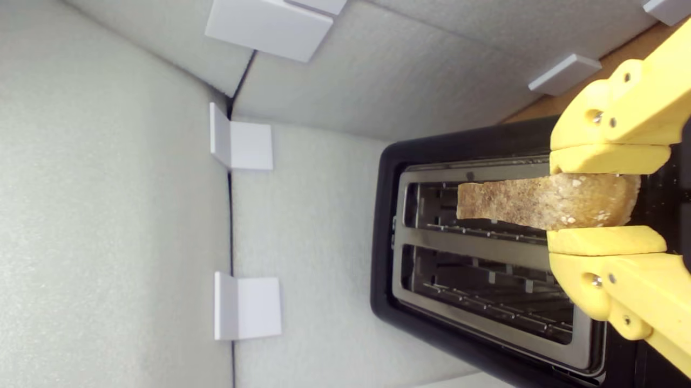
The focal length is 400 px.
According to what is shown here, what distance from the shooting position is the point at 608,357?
11.40 inches

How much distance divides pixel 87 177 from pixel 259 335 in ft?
0.92

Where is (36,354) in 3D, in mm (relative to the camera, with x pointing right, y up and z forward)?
(-205, -105, 275)

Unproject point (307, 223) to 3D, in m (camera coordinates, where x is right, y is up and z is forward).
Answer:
(-0.039, -0.031, 0.598)

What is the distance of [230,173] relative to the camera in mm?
572

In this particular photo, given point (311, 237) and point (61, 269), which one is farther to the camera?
point (311, 237)

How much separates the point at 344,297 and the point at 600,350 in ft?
1.12

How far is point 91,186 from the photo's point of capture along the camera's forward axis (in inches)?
13.69

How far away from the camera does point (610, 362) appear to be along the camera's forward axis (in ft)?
0.94

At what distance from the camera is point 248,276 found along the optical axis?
536 mm

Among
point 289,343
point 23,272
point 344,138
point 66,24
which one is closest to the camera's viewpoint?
point 23,272

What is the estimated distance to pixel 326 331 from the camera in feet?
1.82

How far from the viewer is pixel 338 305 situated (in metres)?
0.58

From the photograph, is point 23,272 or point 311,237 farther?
point 311,237

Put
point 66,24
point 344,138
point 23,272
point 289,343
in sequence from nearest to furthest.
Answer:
point 23,272
point 66,24
point 289,343
point 344,138

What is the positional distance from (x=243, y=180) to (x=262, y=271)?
134 millimetres

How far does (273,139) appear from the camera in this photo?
61.7 cm

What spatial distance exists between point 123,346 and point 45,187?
0.14 m

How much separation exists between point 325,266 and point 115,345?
0.31 metres

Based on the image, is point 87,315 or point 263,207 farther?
point 263,207

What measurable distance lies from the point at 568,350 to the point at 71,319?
0.38 metres

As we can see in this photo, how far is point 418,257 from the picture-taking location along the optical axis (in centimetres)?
49.3

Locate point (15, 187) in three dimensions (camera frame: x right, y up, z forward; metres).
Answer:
(-0.237, 0.012, 0.299)
